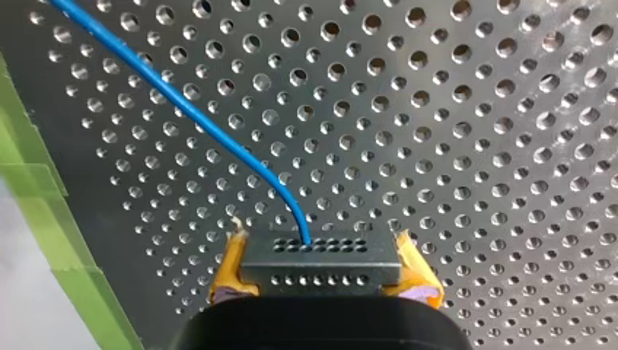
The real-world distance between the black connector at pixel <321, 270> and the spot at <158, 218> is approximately 21.0 centimeters.
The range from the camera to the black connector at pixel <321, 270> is 11.1 centimeters.
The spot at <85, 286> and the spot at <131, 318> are 4.5 centimeters apart.
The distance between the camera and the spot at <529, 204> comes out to 25.0 centimeters.
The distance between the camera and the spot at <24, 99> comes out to 25.8 centimeters.
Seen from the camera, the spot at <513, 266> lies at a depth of 27.5 centimeters.
